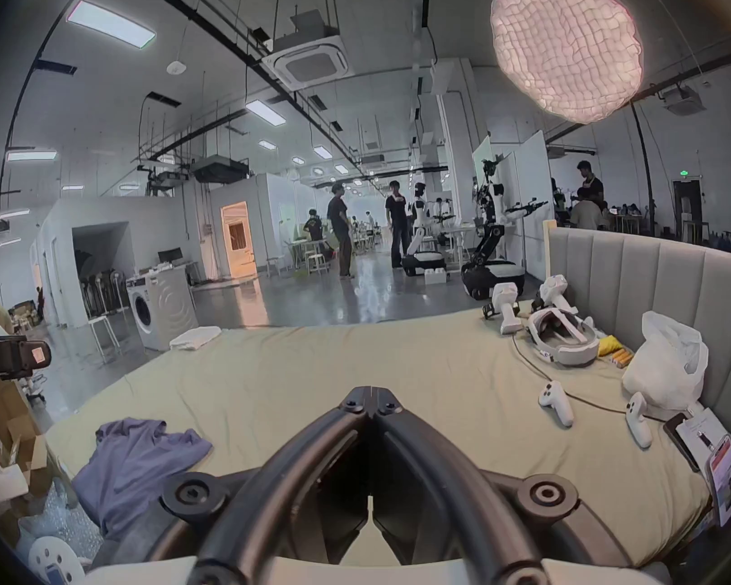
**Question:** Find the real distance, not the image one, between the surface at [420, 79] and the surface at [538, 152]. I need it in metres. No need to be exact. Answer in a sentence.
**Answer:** The distance separating the surface at [420, 79] and the surface at [538, 152] is roughly 4.85 metres.

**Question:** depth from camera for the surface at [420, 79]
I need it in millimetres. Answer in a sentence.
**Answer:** Along the camera's viewing axis, the surface at [420, 79] is 4907 millimetres out.

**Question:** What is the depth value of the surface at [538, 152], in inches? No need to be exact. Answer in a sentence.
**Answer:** The estimated depth of the surface at [538, 152] from the camera is 81 inches.

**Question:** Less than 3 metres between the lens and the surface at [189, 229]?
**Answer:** No.

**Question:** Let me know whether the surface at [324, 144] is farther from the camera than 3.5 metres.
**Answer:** Yes.

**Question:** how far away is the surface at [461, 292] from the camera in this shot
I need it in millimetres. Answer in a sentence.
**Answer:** The surface at [461, 292] appears at a camera distance of 2988 millimetres.

